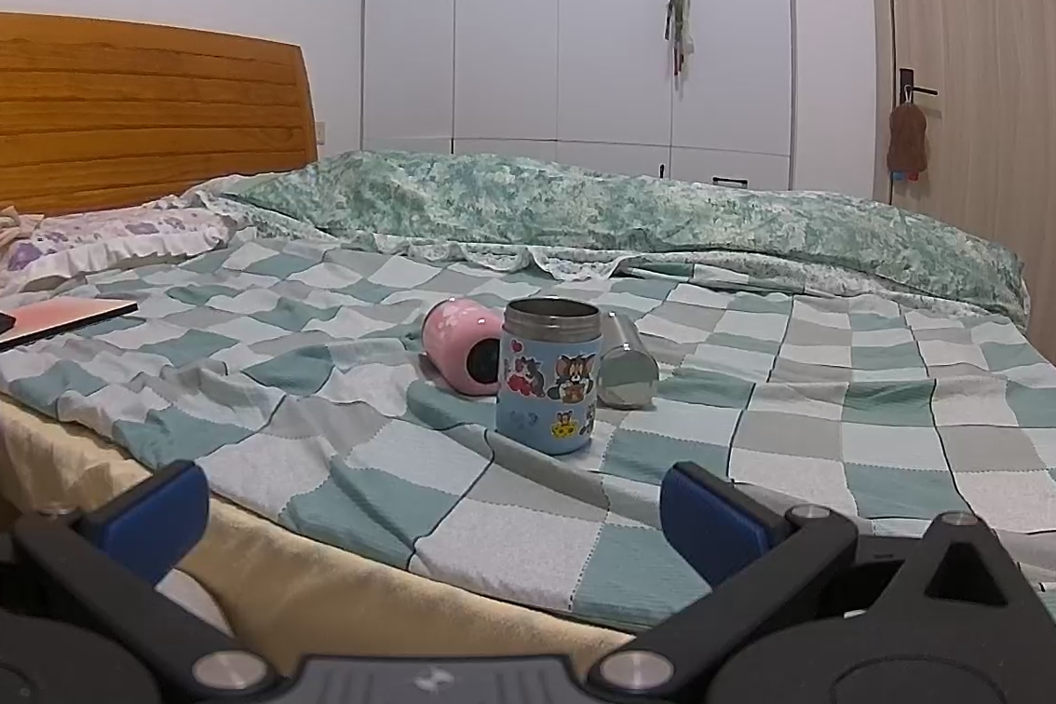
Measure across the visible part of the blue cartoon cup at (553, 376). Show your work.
Real span ≈ 7.7 cm
Edges: (498, 372), (596, 380)
Apparent span = √((596 − 498)² + (380 − 372)²) = 98 px
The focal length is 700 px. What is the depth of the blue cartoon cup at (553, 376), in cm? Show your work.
Distance from the camera = focal length × real span ÷ apparent span = 700 × 7.7 ÷ 98 = 55.0 cm
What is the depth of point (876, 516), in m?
0.397
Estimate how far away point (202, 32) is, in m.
1.959
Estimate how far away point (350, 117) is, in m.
2.800
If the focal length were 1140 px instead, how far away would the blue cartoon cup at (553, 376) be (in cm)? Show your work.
Distance from the camera = focal length × real span ÷ apparent span = 1140 × 7.7 ÷ 98 = 89.6 cm
